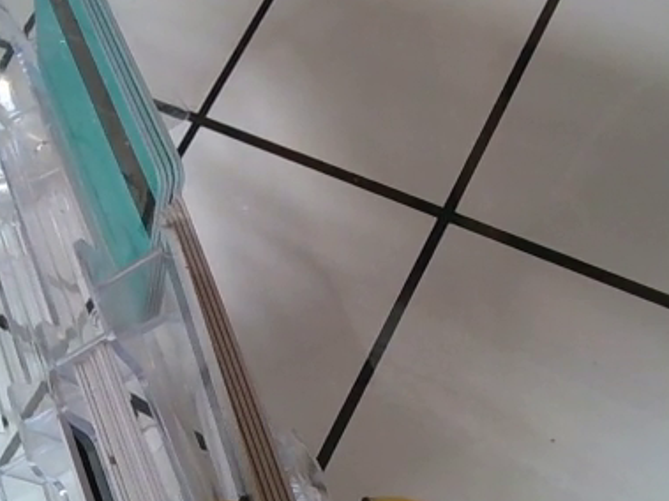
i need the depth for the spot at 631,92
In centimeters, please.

about 23.0 cm

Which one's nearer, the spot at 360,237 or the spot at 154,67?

the spot at 360,237

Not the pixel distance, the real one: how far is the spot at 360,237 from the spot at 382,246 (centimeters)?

about 0.8 cm

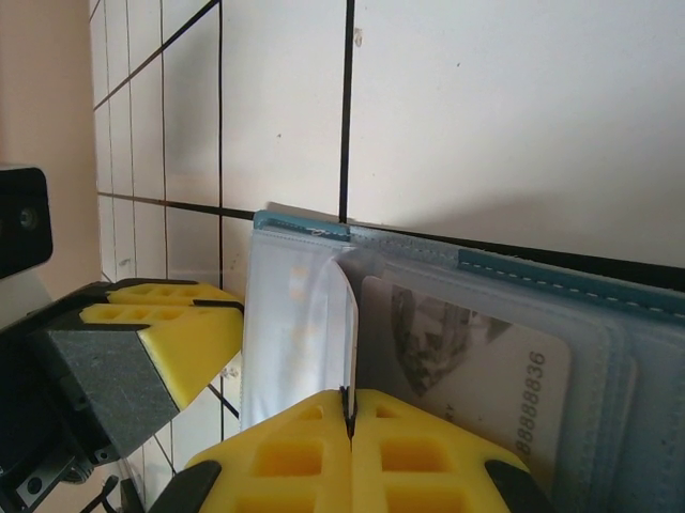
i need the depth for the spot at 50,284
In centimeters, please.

about 56.2 cm

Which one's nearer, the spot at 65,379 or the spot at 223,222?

the spot at 65,379

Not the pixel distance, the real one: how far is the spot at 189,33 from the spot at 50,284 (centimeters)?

about 47.8 cm

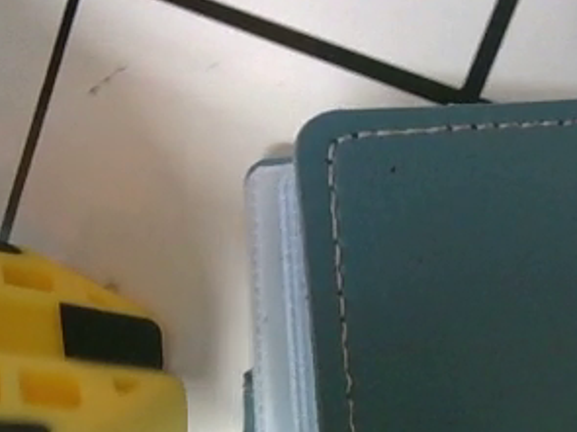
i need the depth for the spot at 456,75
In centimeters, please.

about 13.9 cm

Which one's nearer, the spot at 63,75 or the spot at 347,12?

the spot at 347,12

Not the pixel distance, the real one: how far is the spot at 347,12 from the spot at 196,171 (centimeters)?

about 4.6 cm

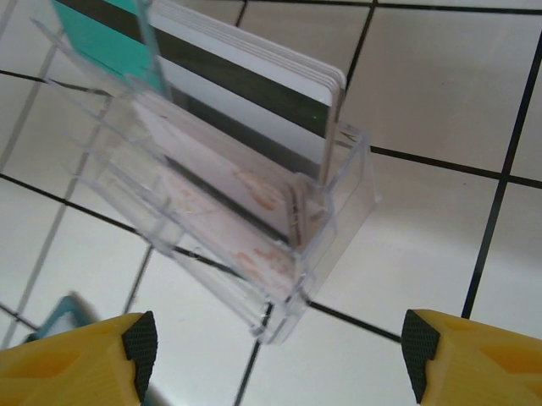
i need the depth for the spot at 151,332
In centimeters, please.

about 9.3 cm

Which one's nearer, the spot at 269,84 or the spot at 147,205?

the spot at 269,84

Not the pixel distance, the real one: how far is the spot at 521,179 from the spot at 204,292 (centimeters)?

about 19.5 cm

